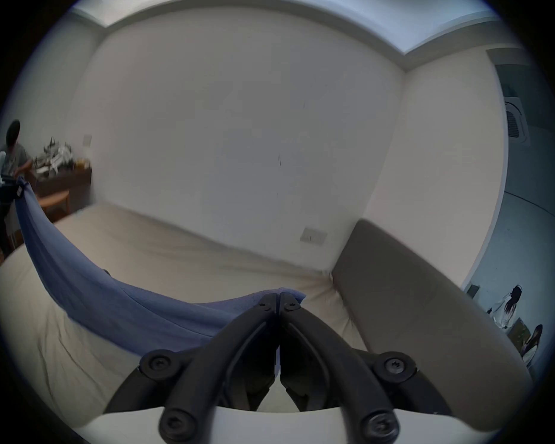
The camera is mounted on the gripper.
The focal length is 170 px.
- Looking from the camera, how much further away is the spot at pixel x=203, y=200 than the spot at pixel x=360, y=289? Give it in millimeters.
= 171
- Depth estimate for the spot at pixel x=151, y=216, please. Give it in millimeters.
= 991
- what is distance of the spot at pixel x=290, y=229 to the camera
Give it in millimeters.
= 1084
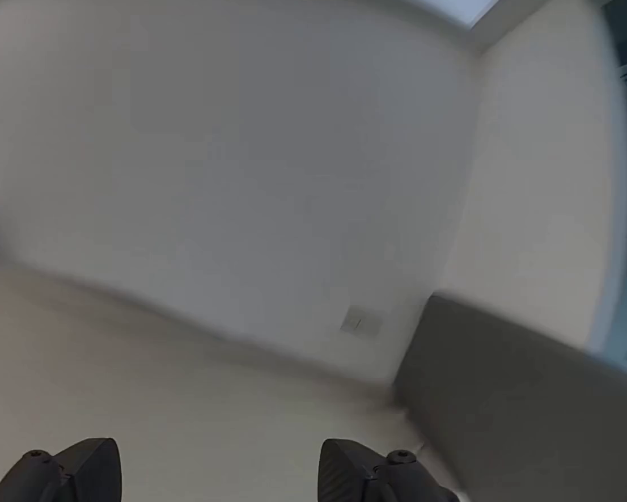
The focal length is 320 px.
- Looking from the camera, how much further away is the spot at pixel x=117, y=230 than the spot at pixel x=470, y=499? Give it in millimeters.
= 559
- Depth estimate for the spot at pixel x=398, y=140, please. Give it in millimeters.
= 1390
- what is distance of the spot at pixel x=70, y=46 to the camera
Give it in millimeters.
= 1138
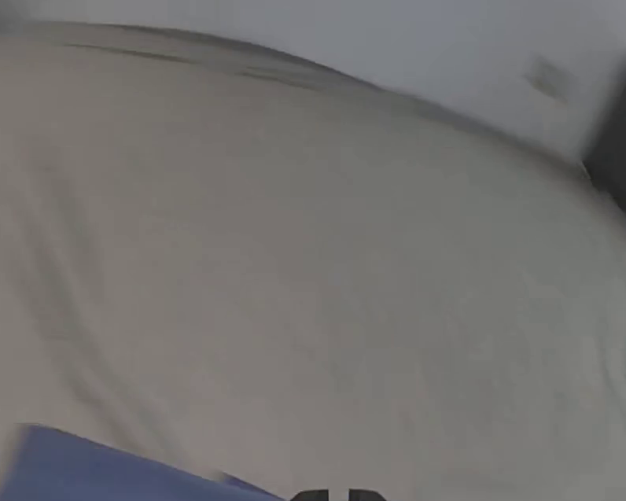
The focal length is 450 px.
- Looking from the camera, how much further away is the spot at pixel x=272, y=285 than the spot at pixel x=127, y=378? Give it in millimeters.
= 124
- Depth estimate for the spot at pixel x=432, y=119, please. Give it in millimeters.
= 1187
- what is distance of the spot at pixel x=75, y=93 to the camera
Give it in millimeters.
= 640
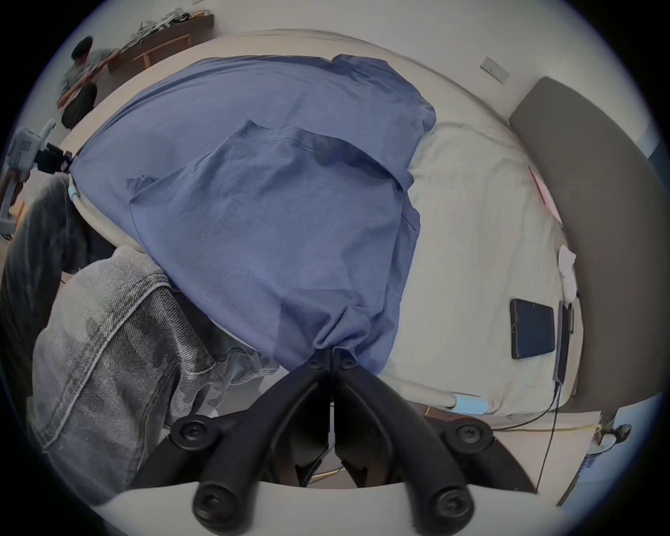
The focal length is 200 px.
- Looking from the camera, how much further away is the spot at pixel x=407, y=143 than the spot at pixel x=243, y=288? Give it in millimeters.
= 84
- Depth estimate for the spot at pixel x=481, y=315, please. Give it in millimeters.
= 171
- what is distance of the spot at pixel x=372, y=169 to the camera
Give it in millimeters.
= 176
